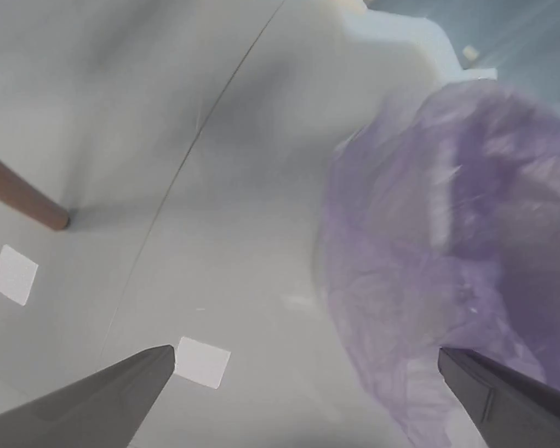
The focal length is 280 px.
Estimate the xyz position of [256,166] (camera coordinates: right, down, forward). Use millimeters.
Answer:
(-29, -71, 351)

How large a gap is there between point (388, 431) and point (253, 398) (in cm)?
19.6

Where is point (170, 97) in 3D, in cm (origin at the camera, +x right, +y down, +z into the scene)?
(-14.3, -16.1, 33.6)

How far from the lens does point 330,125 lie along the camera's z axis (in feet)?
1.273

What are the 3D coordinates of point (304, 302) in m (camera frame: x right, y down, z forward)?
(0.029, 0.095, 0.335)

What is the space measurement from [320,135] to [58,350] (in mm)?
418

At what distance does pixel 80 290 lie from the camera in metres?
0.272

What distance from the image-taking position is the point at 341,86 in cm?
40.5

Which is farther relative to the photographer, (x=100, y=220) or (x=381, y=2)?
(x=381, y=2)

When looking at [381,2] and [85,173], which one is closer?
[85,173]

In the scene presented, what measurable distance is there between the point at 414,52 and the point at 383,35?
7.3cm

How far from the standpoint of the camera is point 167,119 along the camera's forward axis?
331 millimetres

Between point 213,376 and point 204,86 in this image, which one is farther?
point 204,86

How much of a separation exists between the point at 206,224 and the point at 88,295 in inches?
6.09

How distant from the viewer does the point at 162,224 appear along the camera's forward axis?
1.013 ft

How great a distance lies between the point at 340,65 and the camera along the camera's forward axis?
412mm

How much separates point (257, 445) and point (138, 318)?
198 millimetres

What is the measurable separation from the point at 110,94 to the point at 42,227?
18.3 cm

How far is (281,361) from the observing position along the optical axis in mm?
312

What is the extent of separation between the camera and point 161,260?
0.301 metres

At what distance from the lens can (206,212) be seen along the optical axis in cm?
32.5
